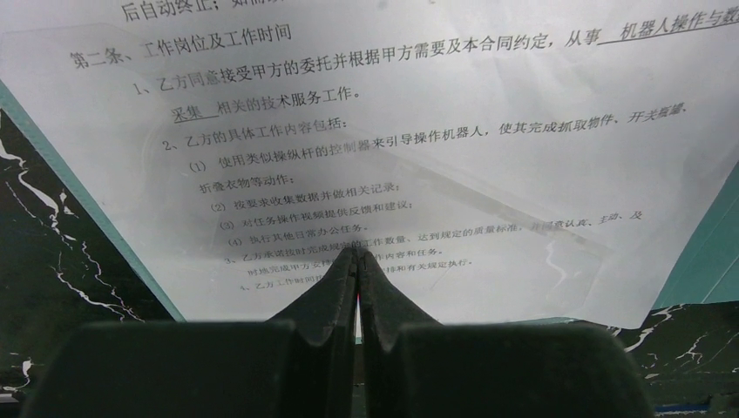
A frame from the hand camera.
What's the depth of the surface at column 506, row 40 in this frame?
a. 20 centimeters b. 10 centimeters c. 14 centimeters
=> b.
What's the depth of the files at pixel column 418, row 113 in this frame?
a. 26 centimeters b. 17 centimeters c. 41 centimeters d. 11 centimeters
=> d.
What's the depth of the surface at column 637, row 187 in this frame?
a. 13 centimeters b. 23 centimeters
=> a.
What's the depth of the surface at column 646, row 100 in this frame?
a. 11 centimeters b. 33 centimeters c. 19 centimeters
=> a.
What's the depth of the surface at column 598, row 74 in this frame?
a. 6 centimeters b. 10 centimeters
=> b.
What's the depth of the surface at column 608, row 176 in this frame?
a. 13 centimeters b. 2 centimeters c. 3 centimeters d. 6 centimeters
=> a.
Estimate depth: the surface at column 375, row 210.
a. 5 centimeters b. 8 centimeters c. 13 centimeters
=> c.
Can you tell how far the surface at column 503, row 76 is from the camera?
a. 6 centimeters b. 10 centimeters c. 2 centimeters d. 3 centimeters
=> b.
